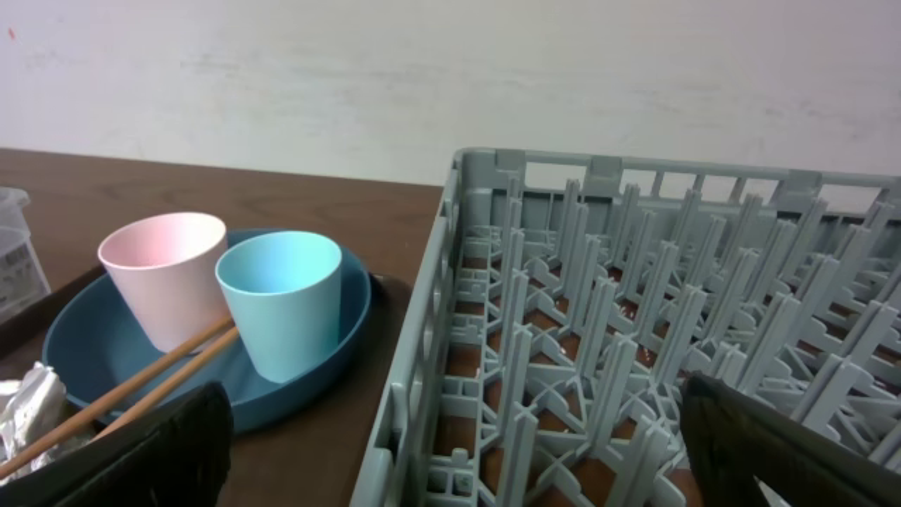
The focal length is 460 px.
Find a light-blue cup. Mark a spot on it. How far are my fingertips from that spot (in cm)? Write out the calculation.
Where the fingertips would meet: at (445, 419), depth ≈ 9.5 cm
Light-blue cup: at (279, 268), depth ≈ 31.5 cm
Ahead = object depth - fingertip depth = 31.5 - 9.5 = 22.0 cm
Right of the fingertips ≈ -11.5 cm
Down from the fingertips ≈ -2.3 cm
Straight-line distance = sqrt(ahead^2 + right^2 + down^2) = sqrt(22.0^2 + (-11.5)^2 + (-2.3)^2) = 24.9 cm
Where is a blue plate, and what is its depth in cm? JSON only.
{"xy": [99, 349], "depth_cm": 30.6}
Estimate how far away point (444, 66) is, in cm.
54.2
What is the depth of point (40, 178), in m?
0.603
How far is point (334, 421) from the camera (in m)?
0.289
